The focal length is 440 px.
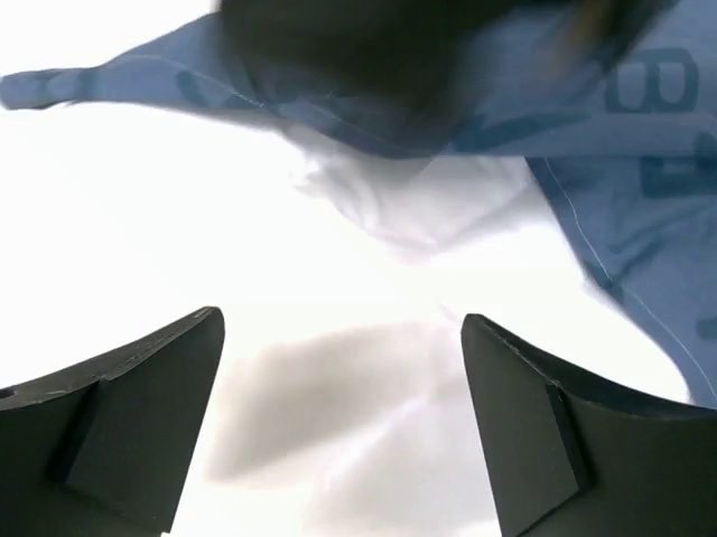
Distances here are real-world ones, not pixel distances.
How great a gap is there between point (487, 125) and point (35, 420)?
7.35 inches

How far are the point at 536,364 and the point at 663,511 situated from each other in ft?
0.133

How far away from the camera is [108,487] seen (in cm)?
8.3

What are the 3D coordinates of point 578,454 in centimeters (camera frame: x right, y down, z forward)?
(3.6, 3.0, 7.1)

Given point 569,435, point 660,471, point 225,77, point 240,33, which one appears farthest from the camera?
point 225,77

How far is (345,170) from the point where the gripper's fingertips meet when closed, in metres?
0.104

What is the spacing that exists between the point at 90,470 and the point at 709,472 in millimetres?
94

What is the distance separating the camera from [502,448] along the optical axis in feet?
0.357

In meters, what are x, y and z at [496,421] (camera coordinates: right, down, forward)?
(0.035, 0.039, 0.112)

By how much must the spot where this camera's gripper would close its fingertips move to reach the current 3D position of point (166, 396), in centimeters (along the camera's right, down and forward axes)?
(-4.2, 1.5, -4.2)

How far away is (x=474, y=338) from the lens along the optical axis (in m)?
0.134

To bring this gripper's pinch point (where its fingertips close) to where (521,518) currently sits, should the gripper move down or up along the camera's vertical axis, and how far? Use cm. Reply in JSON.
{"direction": "down", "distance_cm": 3.9}

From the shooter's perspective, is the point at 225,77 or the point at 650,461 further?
the point at 225,77

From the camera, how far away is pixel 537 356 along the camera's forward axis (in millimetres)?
101

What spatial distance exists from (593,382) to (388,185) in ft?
0.527

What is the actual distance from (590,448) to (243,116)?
217 mm

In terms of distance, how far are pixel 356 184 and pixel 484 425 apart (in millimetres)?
142

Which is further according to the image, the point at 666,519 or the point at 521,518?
the point at 521,518

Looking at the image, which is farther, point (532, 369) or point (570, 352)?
point (570, 352)

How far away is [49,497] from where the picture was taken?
0.068 meters

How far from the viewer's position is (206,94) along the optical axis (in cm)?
21.2

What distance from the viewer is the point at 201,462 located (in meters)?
0.186

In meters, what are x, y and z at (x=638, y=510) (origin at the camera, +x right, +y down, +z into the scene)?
(0.039, 0.034, 0.061)

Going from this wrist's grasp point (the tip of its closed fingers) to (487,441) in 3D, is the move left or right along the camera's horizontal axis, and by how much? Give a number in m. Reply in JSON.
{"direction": "right", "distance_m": 0.041}

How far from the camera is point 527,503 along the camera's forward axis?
0.305 feet

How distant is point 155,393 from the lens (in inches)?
4.00

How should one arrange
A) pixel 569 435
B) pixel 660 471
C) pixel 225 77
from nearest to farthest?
pixel 660 471 → pixel 569 435 → pixel 225 77
